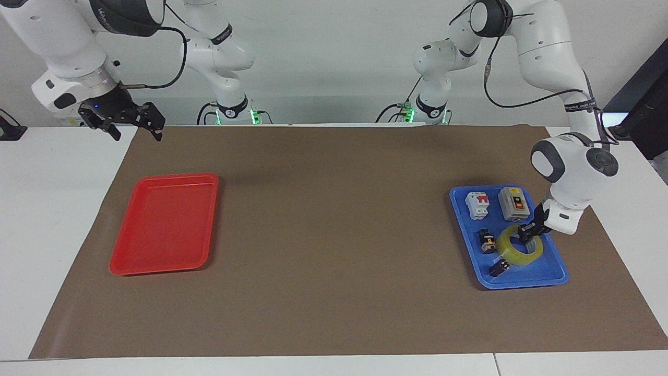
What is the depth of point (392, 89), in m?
1.871
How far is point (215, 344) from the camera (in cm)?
79.0
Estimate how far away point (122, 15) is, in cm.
50.6
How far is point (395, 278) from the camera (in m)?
0.898
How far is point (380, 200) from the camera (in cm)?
105.0
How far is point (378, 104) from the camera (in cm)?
195.0
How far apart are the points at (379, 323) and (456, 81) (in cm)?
151.6
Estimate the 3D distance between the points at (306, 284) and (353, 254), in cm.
16.2
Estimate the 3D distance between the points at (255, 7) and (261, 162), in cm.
81.4
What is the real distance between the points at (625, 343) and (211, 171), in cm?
128.5
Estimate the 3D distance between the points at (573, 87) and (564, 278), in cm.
50.8
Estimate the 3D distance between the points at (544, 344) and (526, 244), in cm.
27.0
